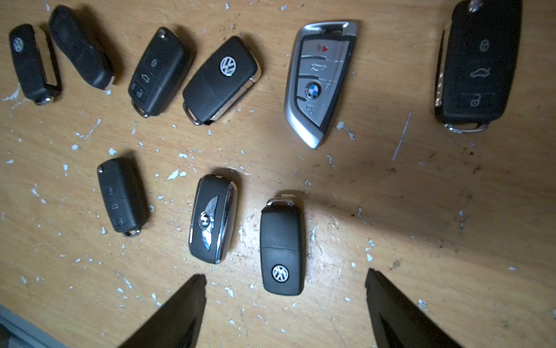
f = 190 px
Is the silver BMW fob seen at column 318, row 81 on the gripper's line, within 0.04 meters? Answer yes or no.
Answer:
No
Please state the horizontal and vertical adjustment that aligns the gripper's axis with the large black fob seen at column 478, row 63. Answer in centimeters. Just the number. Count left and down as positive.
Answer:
(-10.9, -9.0)
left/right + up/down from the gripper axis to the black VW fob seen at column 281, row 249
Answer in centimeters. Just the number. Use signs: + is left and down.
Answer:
(0.1, 2.2)
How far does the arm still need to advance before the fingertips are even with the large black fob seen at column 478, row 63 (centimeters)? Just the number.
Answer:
6.1
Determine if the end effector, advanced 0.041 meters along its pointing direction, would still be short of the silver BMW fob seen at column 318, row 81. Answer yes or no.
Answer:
Yes
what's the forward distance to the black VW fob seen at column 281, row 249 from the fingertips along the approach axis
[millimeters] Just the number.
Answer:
40
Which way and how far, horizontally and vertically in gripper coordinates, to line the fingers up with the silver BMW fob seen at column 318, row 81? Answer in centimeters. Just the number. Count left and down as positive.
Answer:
(-2.4, -8.0)
